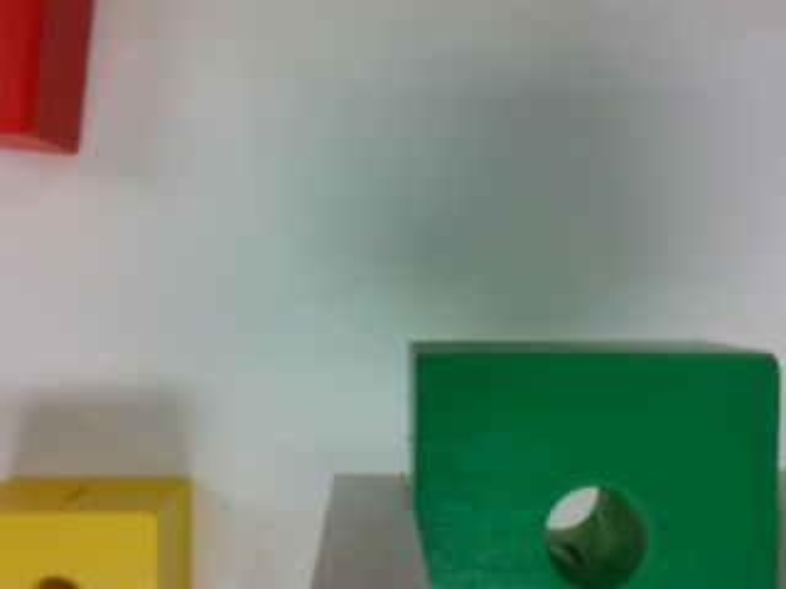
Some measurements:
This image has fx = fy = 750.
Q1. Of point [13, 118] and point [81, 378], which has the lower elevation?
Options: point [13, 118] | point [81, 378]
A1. point [81, 378]

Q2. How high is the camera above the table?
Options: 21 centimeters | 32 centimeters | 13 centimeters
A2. 21 centimeters

